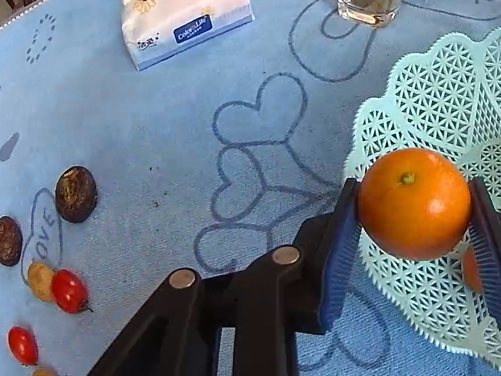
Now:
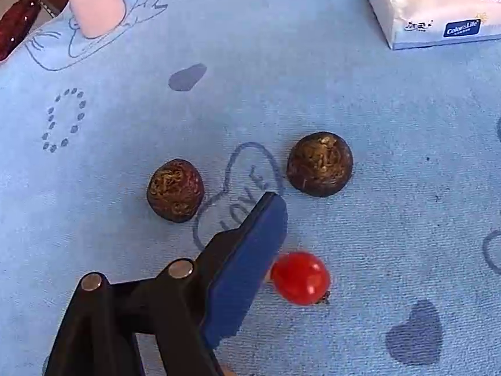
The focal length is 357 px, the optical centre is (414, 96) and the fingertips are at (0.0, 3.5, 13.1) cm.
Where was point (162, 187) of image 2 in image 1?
out of view
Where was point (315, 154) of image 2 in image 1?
[62, 188]
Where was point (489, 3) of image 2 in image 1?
out of view
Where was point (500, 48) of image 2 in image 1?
[241, 34]
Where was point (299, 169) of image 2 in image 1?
[58, 202]
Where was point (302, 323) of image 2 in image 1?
[81, 329]
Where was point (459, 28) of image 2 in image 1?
[189, 30]
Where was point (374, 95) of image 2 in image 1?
[115, 121]
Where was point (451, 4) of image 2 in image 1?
[176, 10]
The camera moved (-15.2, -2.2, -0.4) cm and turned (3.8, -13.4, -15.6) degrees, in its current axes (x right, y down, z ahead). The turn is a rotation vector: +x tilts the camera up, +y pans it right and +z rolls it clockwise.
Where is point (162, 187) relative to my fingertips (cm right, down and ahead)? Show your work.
In image 1: out of view, so can't triangulate
Depth by eye ~ 16.7 cm
Right of the camera ~ -14.9 cm
Down from the camera ~ 5.4 cm
Offset = (right, down, depth) - fingertips = (-14.9, 5.4, 16.7) - (0.0, 3.5, 13.1) = (-14.9, 1.9, 3.6) cm
Would closing now pinch that exact spot? no
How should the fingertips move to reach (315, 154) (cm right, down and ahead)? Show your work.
In image 1: (62, 188)
Lens distortion: too large to triangulate
Depth by eye ~ 20.1 cm
Right of the camera ~ -5.8 cm
Down from the camera ~ 3.4 cm
Offset = (right, down, depth) - fingertips = (-5.8, 3.4, 20.1) - (0.0, 3.5, 13.1) = (-5.8, -0.1, 7.0) cm
Would closing now pinch that exact spot? no
